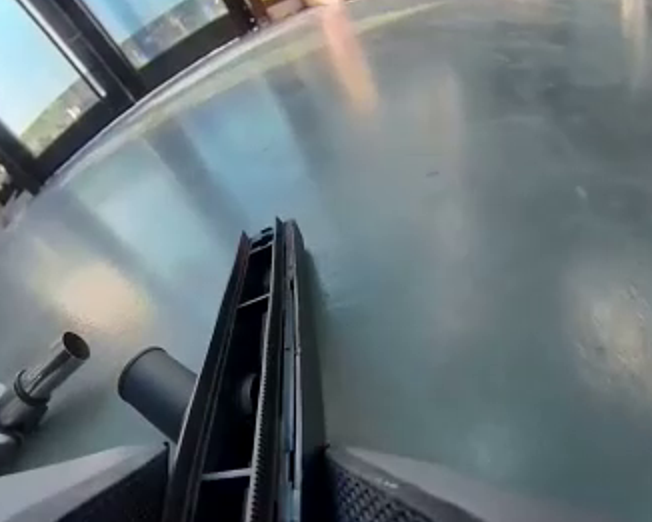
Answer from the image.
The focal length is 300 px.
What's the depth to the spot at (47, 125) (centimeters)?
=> The camera is 120.6 cm from the spot at (47, 125).
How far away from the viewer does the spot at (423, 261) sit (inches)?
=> It's about 7.9 in away.
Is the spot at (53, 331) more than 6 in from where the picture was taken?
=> yes
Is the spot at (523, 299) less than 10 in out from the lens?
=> yes
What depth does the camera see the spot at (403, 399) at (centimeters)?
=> The camera is 14.9 cm from the spot at (403, 399).
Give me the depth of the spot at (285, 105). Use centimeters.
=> It's 47.0 cm away.
